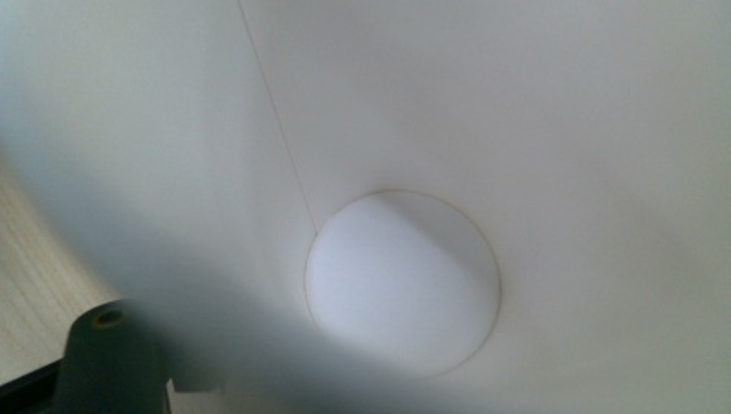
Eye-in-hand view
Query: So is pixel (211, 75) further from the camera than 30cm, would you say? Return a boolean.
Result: False
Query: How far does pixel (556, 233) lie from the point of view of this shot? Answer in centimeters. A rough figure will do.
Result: 11cm
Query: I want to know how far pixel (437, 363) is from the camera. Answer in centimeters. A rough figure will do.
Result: 9cm
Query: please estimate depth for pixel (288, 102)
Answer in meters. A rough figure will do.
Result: 0.12m
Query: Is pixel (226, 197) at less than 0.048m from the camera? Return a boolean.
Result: False
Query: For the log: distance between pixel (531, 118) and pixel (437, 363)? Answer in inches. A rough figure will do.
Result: 4in
